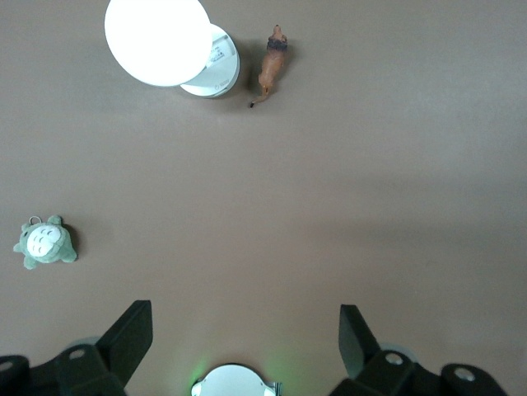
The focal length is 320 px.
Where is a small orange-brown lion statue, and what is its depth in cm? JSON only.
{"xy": [277, 44], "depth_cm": 49.3}
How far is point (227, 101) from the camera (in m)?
0.58
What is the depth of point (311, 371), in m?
0.71
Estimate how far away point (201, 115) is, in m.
0.59
